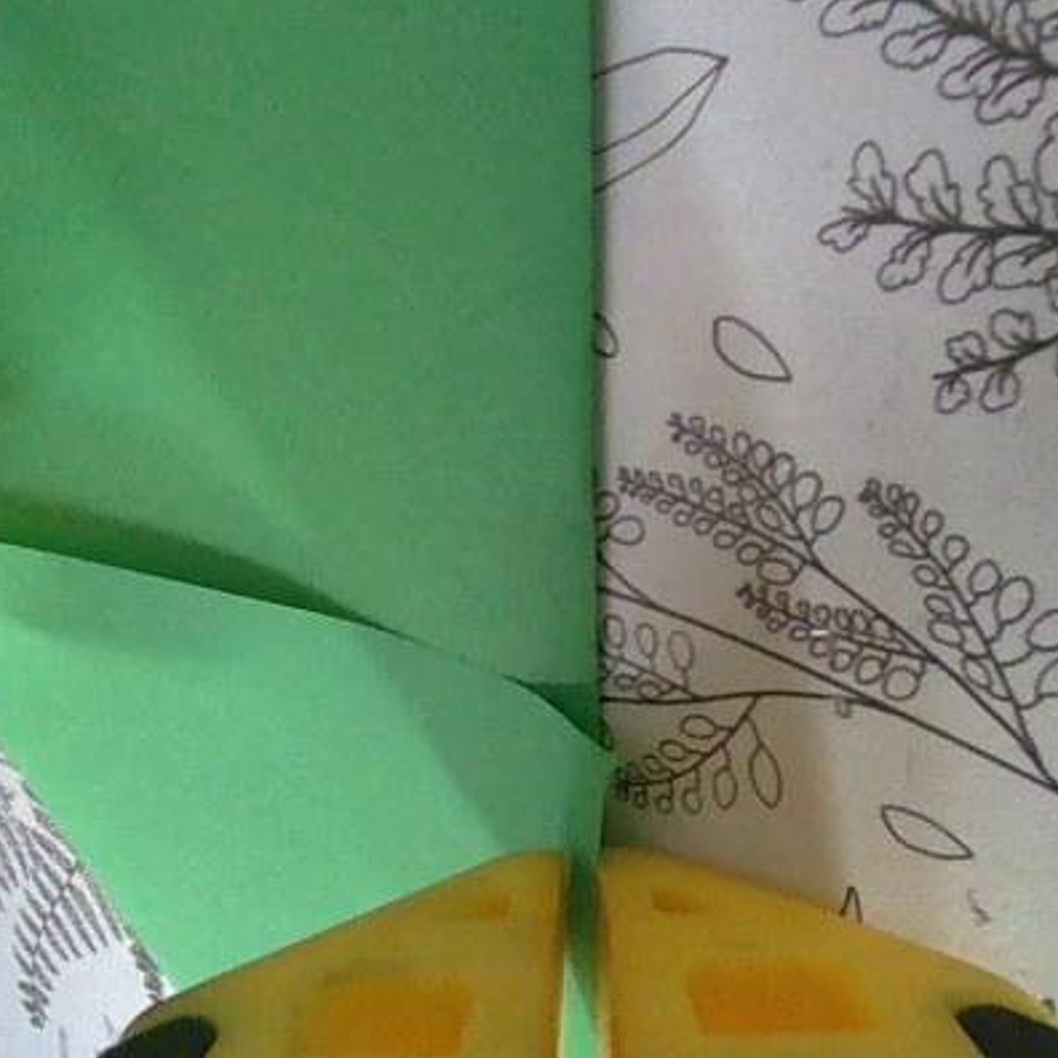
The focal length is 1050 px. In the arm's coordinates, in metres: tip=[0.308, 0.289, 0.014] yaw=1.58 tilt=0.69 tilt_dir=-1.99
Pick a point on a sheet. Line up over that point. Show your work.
Sheet: pixel (244, 263)
Going straight down, the gripper lands at: (595, 891)
Gap right in the picture ~ -0.036 m
Gap up in the picture ~ 0.057 m
Picture right, in the arm's axes = (cos(yaw), sin(yaw)) = (cos(1.58), sin(1.58)) = (-0.009, 1.000)
Picture up, in the arm's axes = (-sin(yaw), cos(yaw)) = (-1.000, -0.009)
Move = gap right * picture right + gap up * picture up = -0.036 * (-0.009, 1.000) + 0.057 * (-1.000, -0.009) = (-0.057, -0.037) m
New position = tip + move = (0.308, 0.289) + (-0.057, -0.037) = (0.251, 0.252) m
Length of the move = sqrt((-0.057)**2 + (-0.037)**2) = 0.068 m
Already lined up (within 0.02 m)? 0.068 >= 0.02, so no
